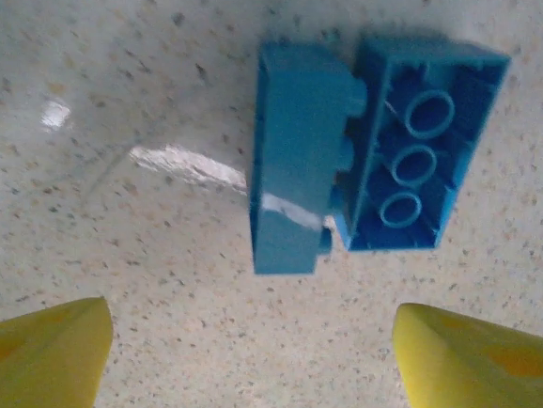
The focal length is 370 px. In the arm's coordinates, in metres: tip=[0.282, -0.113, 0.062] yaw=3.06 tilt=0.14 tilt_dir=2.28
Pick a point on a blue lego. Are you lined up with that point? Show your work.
Blue lego: at (432, 87)
Spot straight below the gripper: (240, 222)
Gap right in the picture ≈ 0.050 m
Gap up in the picture ≈ 0.050 m
Picture right, in the arm's axes = (cos(yaw), sin(yaw)) = (cos(3.06), sin(3.06)) = (-0.997, 0.082)
Picture up, in the arm's axes = (-sin(yaw), cos(yaw)) = (-0.082, -0.997)
Move = gap right × picture right + gap up × picture up = 0.050 × (-0.997, 0.082) + 0.050 × (-0.082, -0.997) = (-0.054, -0.046) m
Goal = tip + move = (0.282, -0.113) + (-0.054, -0.046) = (0.228, -0.159) m
Distance to move = √((-0.054)² + (-0.046)²) = 0.071 m
Lined up (within 0.02 m)? 0.071 ≥ 0.02, so no
